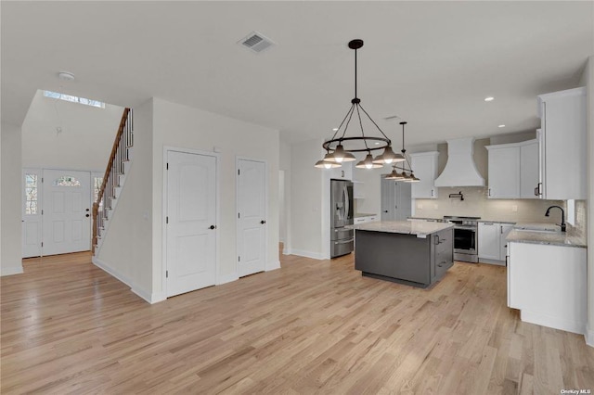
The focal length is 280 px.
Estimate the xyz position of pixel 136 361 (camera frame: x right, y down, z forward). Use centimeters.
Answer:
(-138, 141, 245)

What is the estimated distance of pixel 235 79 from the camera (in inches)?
128

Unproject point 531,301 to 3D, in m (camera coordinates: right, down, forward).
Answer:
(2.63, 1.17, 3.19)

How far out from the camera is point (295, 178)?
688 centimetres

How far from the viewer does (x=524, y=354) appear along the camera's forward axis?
8.33ft

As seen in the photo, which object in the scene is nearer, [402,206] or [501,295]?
[501,295]

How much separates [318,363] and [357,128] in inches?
173

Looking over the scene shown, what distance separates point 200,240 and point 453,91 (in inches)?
162

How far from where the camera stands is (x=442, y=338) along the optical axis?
2.81 metres

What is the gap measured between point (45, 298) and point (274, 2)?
4778 millimetres

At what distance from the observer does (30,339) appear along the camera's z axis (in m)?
2.81

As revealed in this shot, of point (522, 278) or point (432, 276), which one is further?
point (432, 276)

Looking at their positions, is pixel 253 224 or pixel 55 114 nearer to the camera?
pixel 253 224

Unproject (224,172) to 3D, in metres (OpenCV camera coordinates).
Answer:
(-1.21, -0.43, 4.73)

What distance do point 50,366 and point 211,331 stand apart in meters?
1.31

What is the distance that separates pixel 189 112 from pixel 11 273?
4.50 m

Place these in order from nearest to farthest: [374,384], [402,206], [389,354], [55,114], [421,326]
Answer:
[374,384] < [389,354] < [421,326] < [55,114] < [402,206]

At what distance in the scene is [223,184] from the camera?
15.5ft

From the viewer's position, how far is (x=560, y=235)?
12.2 feet

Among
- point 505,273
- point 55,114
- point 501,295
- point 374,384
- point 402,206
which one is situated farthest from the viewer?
point 402,206

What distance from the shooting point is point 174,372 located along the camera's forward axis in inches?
90.0

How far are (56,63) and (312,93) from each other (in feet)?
8.98

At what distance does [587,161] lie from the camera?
2.84 meters
